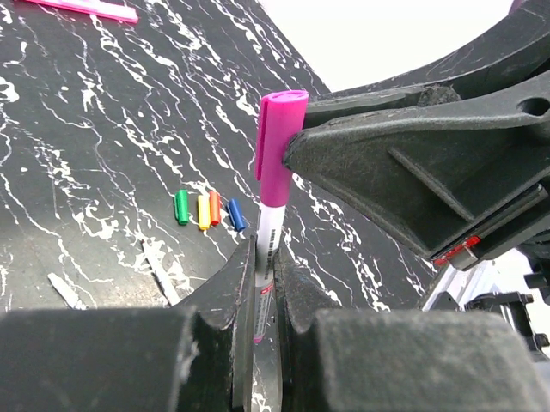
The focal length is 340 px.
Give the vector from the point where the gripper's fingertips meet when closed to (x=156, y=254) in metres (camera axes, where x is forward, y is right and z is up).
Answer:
(0.214, -0.119, -0.031)

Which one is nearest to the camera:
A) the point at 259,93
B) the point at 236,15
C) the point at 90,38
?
the point at 90,38

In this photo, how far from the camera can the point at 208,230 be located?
1.337 feet

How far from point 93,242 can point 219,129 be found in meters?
0.242

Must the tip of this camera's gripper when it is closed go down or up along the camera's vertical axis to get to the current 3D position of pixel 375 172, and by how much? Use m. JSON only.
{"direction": "up", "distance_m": 0.031}

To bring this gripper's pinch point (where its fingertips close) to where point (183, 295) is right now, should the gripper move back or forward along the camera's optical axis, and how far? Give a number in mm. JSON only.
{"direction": "forward", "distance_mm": 206}

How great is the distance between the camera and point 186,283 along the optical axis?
1.191ft

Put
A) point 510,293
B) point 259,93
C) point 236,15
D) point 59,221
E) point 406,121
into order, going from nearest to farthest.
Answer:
point 406,121
point 59,221
point 510,293
point 259,93
point 236,15

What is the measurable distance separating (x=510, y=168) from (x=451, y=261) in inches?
1.71

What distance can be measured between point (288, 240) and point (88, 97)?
1.026 feet

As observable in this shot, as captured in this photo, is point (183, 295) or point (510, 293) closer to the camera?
point (183, 295)

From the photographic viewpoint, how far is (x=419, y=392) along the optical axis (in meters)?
0.029

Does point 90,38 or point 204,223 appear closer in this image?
point 204,223

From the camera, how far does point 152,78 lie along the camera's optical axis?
18.94 inches

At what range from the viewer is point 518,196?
0.410 feet

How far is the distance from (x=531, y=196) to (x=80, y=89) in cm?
46.5

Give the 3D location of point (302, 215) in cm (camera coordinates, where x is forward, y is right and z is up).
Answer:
(49.3, 4.9, -1.1)

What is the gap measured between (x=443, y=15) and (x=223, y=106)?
0.402 m

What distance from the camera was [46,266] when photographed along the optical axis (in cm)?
30.9

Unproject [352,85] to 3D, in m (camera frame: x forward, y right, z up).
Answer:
(0.709, 0.177, 0.259)

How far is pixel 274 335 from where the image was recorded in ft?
1.255

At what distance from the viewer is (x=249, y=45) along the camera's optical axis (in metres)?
0.638

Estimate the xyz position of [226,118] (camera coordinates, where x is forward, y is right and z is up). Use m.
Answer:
(0.513, -0.065, 0.136)

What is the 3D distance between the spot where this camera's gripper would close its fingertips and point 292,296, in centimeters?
6.2

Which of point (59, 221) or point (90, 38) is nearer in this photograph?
point (59, 221)

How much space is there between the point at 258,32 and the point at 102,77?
1.171ft

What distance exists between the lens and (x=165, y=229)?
0.381m
